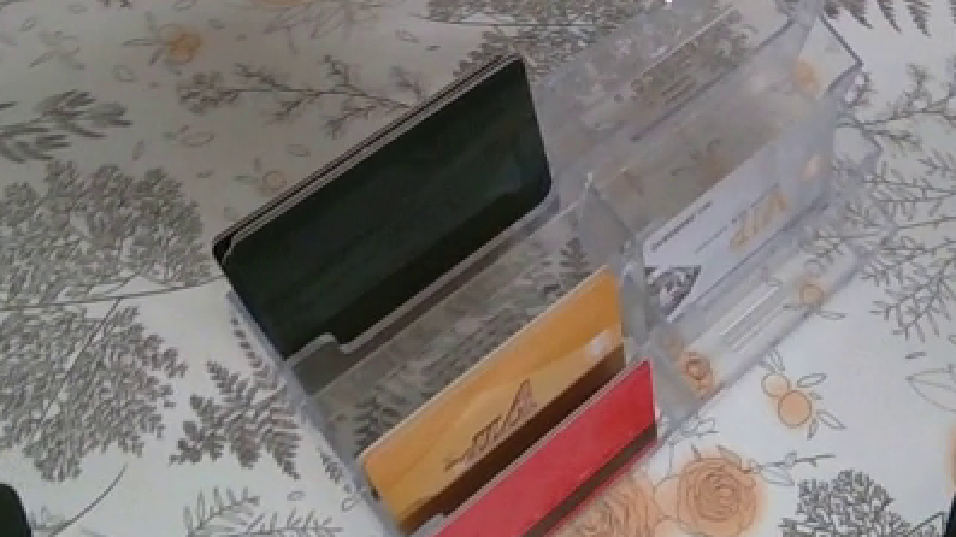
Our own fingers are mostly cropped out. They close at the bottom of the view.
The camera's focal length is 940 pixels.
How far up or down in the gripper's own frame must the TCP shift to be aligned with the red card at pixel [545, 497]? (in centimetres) The up/down move of the end effector in its own frame that lines it up with the red card at pixel [545, 497] is 13.5 cm down.
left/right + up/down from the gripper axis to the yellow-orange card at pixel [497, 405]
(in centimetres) Shift 0.6 cm to the right and 9.8 cm down.
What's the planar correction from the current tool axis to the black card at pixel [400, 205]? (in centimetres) To line the gripper up with the black card at pixel [400, 205] in its own frame, it should move 1.9 cm to the left and 3.6 cm down.
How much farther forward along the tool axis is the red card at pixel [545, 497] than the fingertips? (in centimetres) Roughly 14.1 cm ahead of the tips.
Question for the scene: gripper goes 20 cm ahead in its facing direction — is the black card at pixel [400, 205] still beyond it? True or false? false
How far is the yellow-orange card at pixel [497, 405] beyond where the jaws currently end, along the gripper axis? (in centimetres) About 13.7 cm, forward only.
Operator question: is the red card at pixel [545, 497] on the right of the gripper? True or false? true
